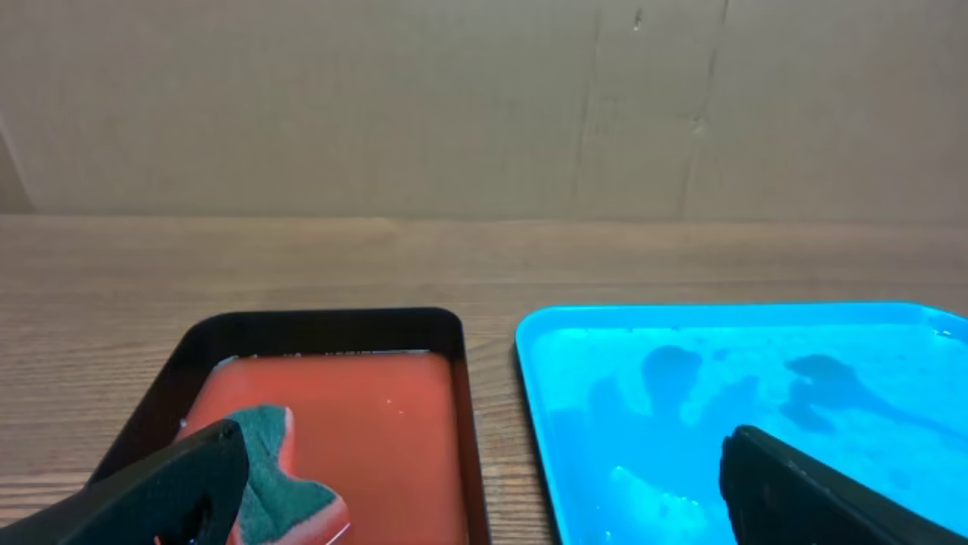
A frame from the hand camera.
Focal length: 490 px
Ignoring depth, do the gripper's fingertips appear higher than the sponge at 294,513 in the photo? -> yes
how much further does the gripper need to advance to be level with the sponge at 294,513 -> 8.6 cm
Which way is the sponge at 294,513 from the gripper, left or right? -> left
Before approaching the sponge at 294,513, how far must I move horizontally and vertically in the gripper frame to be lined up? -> left: 9.0 cm, down: 13.1 cm
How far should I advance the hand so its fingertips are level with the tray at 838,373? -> 23.8 cm
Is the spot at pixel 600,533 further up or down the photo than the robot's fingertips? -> down
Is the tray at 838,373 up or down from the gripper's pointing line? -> down
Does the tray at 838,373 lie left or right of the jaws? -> right
